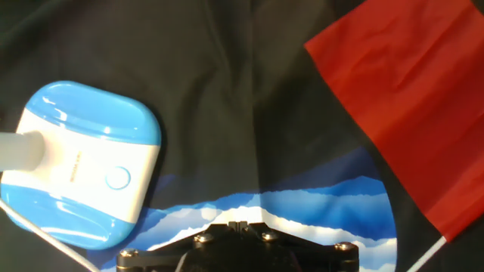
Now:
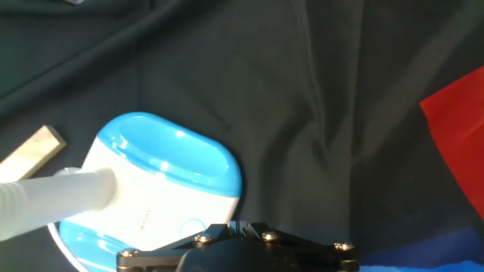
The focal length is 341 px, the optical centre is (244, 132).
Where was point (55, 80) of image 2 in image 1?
out of view
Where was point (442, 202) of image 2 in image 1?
[334, 127]
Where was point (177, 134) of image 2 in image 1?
[98, 96]
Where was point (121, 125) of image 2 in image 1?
[45, 93]
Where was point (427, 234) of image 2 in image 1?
[324, 156]
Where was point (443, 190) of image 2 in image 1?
[334, 117]
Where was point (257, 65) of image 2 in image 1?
[164, 28]
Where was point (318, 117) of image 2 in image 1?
[222, 68]
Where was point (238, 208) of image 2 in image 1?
[161, 155]
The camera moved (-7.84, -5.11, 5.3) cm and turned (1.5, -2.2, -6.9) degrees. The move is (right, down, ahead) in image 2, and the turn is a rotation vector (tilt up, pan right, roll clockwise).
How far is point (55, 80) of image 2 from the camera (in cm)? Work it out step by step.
Match in image 1: out of view, so can't triangulate
Estimated depth ≈ 35.3 cm
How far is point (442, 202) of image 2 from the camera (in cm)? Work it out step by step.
Match in image 1: (334, 127)
Lens distortion: small
Without the rotation = (334, 127) rotated by (-1.5, 2.2, 6.9) degrees = (348, 148)
Parallax in x = 348 - 442 = -94 px
Pixels from centre = 348 - 244 = 104 px
Depth = (focal length * move right - pixels from centre * move ahead) / parallax = (341 * (-7.84) - 104 * 5.3) / (-94) = (-2673.44 - 551.2) / (-94) = -3224.64 / (-94) = 34.3 cm
